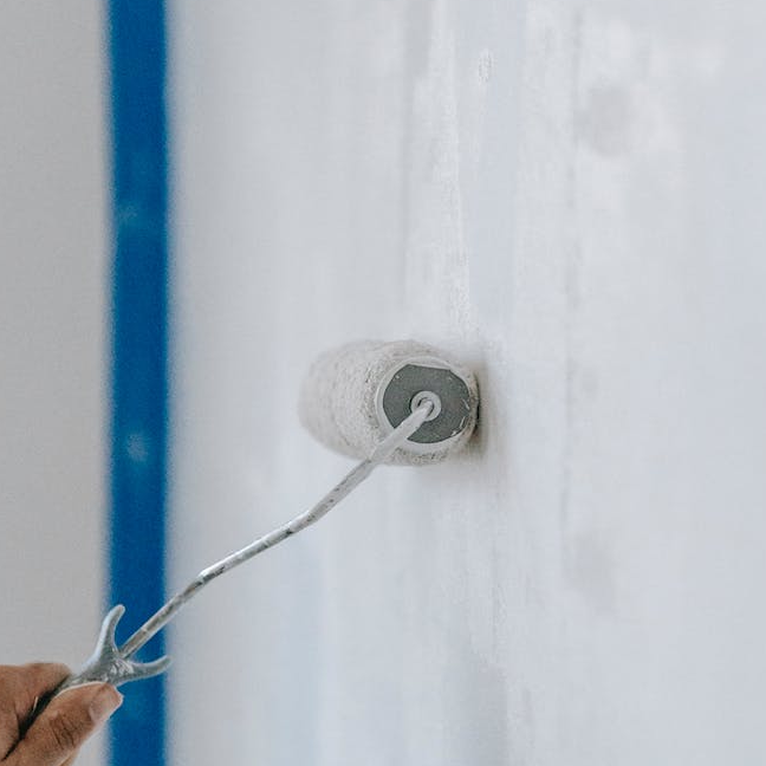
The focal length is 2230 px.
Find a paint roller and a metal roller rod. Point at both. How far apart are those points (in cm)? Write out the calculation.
Paint roller: at (351, 424), depth ≈ 89.3 cm
Metal roller rod: at (290, 528), depth ≈ 88.1 cm
Gap in the image plane ≈ 4.8 cm
Depth gap = 89.3 - 88.1 = 1.2 cm
Straight-line distance = sqrt(gap in the image plane^2 + depth gap^2) = sqrt(4.8^2 + 1.2^2) = 4.9 cm
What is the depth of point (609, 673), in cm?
75.1
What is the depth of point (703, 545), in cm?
69.8
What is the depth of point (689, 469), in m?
0.703
